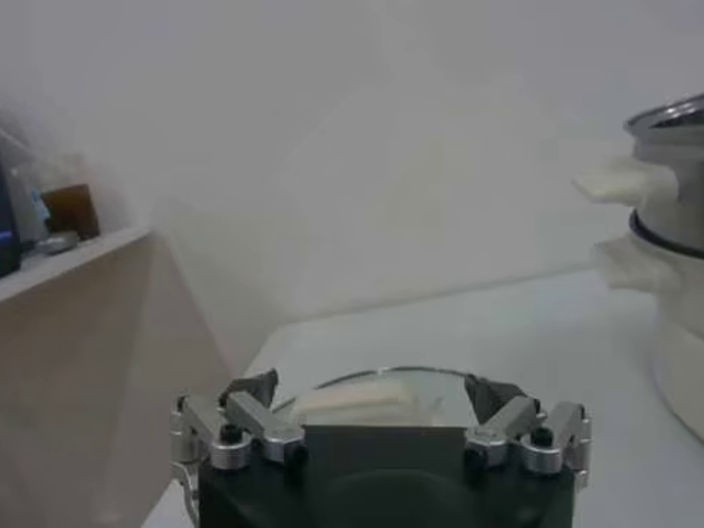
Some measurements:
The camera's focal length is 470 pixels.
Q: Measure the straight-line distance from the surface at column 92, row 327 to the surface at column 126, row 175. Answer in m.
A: approximately 0.286 meters
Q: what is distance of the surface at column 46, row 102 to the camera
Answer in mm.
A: approximately 729 millimeters
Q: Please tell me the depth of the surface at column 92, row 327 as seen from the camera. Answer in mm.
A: approximately 830 millimeters
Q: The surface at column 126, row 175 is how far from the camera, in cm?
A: approximately 73.9 centimeters
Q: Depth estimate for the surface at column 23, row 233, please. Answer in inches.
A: approximately 29.0 inches
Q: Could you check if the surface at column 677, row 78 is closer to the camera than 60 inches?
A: yes
